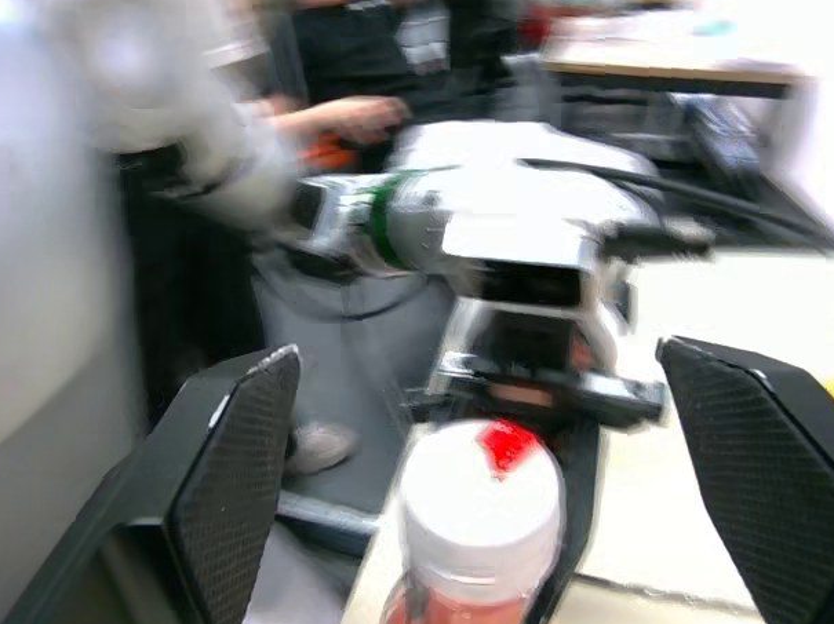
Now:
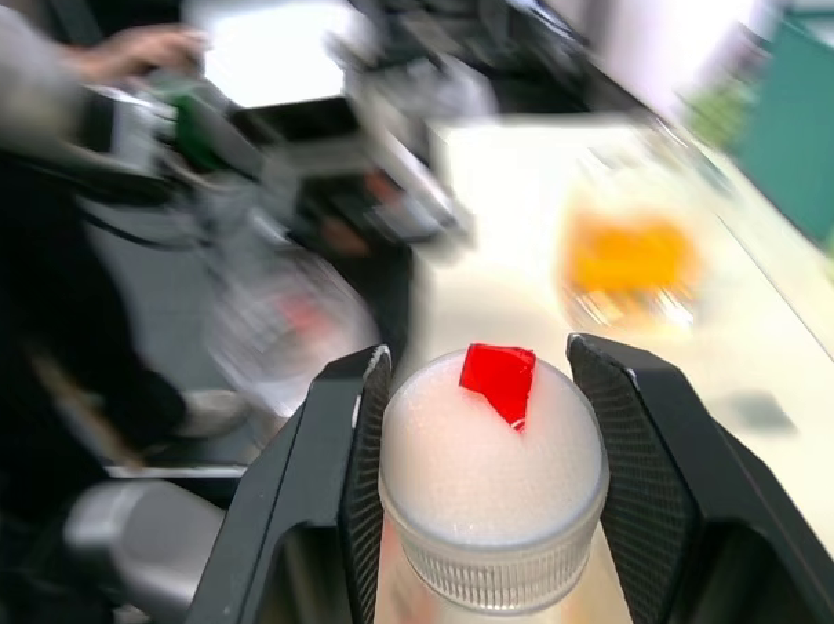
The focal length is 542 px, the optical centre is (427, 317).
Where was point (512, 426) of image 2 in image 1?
moved
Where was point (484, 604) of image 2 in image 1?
moved
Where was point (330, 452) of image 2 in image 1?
on the gripper
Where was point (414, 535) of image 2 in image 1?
moved
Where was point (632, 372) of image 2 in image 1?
on the gripper
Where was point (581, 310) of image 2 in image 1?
hidden
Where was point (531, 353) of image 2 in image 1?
moved
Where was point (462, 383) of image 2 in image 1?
moved
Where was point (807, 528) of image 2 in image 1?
on the gripper
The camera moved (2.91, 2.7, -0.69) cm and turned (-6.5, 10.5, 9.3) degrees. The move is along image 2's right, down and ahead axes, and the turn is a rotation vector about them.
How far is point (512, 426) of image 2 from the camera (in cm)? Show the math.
In image 1: it moved, so can't triangulate
Depth by eye ≈ 8.3 cm
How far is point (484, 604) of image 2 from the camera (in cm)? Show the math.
In image 1: it moved, so can't triangulate
Depth by eye ≈ 8.1 cm
